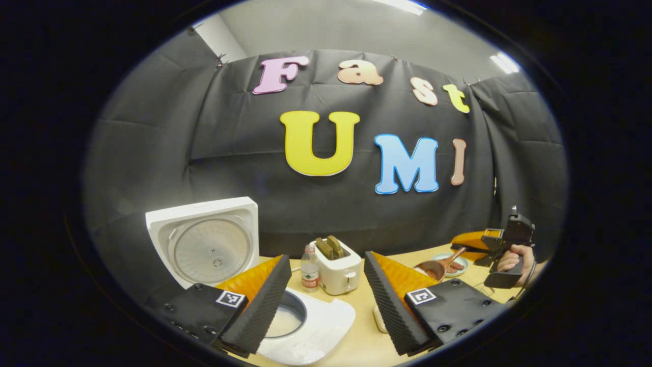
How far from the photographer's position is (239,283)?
3.27 inches

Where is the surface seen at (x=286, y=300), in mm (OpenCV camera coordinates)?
(-113, 358, 343)

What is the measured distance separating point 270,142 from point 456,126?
3.473 feet

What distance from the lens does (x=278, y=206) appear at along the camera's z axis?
0.71 meters

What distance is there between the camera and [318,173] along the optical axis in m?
0.71

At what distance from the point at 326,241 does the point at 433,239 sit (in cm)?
69.0

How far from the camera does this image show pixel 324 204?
73.4 cm

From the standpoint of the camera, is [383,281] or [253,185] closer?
[383,281]

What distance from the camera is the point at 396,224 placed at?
0.77m

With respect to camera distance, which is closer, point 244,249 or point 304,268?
point 244,249

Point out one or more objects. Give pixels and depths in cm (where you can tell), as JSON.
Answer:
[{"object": "water bottle", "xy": [309, 267]}, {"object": "toaster", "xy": [337, 267], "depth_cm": 45.8}, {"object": "rice cooker", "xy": [305, 326]}, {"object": "wooden spoon", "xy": [439, 266]}, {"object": "bench", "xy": [361, 341]}]

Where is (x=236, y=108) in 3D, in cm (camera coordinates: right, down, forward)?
(-45.1, -45.1, 63.2)

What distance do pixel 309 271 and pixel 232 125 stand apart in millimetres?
790

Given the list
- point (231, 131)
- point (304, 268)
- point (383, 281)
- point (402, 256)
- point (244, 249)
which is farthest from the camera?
point (402, 256)

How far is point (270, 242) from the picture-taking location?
2.428ft

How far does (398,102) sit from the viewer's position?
678 millimetres

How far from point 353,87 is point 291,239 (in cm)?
91.2

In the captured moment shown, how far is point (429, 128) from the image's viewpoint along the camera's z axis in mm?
695
